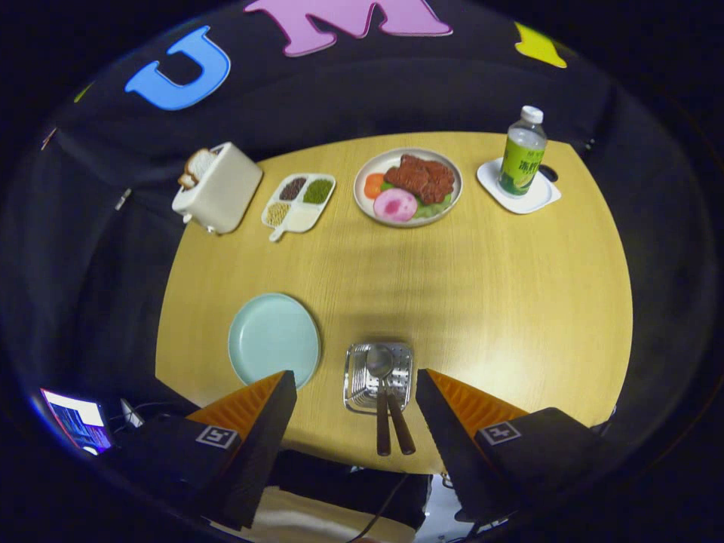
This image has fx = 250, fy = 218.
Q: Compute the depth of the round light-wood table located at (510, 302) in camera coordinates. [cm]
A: 32.7 cm
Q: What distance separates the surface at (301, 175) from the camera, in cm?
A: 54.8 cm
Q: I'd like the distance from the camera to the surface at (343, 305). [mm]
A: 408 mm
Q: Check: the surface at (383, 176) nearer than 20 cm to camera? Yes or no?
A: no
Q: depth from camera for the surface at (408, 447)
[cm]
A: 12.9 cm
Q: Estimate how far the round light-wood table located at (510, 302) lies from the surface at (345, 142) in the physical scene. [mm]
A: 574 mm
